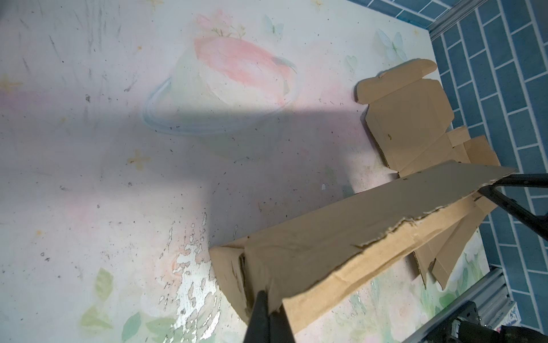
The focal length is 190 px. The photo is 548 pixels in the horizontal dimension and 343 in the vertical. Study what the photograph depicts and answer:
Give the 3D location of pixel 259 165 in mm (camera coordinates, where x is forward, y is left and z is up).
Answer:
(306, 11, 32)

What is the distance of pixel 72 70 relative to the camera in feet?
0.745

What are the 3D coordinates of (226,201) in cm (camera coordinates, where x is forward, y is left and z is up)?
(27.7, 5.8, -2.0)

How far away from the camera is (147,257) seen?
0.756 ft

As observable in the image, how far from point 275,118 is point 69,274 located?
0.323 m

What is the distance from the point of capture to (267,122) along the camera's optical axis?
323mm

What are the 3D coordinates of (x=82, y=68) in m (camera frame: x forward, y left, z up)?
(0.231, 0.221, 0.134)

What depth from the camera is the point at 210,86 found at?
0.958 ft

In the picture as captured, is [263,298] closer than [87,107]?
Yes

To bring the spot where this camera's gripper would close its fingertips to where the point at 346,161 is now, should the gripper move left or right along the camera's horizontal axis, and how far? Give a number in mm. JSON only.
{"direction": "right", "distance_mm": 161}

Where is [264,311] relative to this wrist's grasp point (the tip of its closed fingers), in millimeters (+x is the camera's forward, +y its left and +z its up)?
(-16, 0, 4)

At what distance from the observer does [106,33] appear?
24.7cm

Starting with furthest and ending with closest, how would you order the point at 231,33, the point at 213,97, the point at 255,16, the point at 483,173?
the point at 255,16, the point at 231,33, the point at 213,97, the point at 483,173

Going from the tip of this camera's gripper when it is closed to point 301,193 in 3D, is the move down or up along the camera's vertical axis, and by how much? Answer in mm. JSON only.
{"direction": "up", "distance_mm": 40}

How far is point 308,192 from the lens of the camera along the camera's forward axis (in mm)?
336

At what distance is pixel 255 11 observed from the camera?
346 mm

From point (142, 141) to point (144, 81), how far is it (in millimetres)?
77

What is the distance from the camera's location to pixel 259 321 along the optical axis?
72 mm

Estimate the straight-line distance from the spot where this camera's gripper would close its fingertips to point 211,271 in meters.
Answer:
0.185

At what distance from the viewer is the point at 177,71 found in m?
0.275

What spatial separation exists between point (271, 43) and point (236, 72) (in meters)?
0.100

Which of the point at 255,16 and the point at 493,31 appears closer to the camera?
the point at 255,16

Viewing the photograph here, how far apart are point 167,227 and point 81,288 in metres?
0.097

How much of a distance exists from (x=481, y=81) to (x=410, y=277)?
0.609 metres

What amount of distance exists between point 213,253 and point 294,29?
1.349ft

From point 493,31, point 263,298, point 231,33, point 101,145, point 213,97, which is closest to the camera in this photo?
point 263,298
